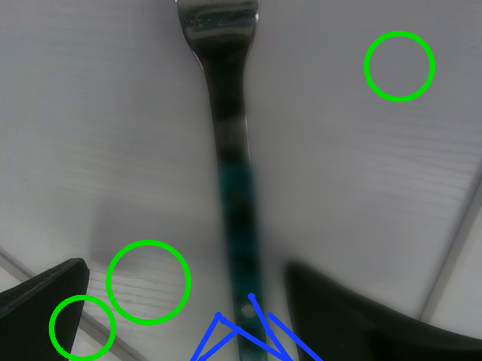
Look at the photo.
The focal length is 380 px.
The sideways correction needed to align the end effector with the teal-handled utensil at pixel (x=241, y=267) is 22mm to the right.
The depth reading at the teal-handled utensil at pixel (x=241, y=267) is 144mm.
